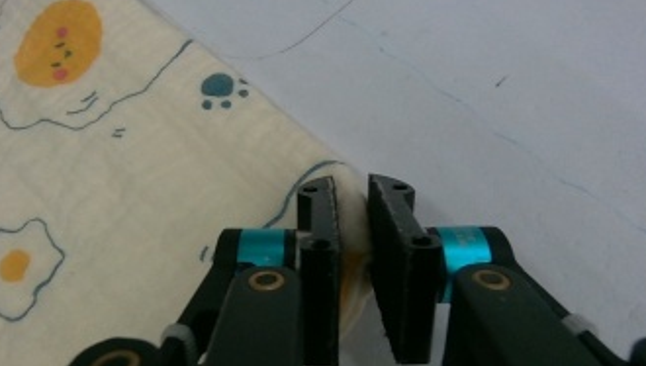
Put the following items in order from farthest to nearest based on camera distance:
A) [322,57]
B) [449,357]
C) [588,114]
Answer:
[322,57], [588,114], [449,357]

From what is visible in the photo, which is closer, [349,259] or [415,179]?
[349,259]

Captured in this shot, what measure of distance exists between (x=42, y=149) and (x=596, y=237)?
0.167 meters

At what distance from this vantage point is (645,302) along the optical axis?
0.097 meters

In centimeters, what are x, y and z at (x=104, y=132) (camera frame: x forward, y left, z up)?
(13.9, 7.2, 1.7)

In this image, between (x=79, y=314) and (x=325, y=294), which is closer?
(x=325, y=294)

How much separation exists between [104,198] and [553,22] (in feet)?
0.474

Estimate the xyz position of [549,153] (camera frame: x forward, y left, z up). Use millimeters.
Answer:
(113, -59, 8)

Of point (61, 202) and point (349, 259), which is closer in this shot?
point (349, 259)

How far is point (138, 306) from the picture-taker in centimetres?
11.5

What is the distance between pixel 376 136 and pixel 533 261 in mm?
52

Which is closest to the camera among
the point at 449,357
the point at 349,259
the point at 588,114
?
the point at 449,357

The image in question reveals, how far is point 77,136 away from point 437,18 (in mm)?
123

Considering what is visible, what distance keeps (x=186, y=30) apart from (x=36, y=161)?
68 millimetres

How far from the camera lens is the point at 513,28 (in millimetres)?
129

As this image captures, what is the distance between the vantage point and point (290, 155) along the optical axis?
124 millimetres

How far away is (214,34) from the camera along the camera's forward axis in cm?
14.7

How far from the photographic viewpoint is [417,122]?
12.3cm

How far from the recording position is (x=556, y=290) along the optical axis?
0.331ft

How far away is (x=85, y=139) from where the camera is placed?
139 millimetres

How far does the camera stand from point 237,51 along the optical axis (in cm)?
14.2

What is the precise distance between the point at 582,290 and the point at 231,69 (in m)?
0.117

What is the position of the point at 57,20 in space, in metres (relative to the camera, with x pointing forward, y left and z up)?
(0.162, 0.103, 0.063)
